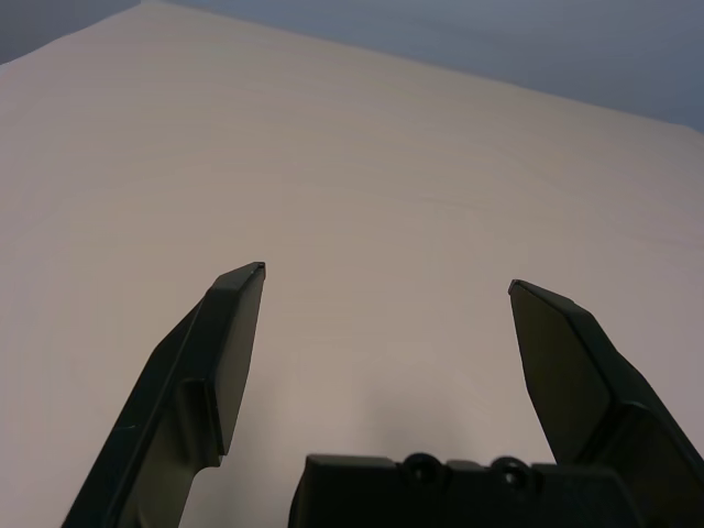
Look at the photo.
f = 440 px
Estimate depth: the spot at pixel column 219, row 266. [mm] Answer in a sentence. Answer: The camera is 238mm from the spot at pixel column 219, row 266.
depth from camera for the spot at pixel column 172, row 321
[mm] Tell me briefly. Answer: 206mm from the camera.
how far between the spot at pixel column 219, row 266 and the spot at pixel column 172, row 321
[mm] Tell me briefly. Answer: About 43mm.
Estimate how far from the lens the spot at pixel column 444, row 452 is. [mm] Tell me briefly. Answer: 188mm.
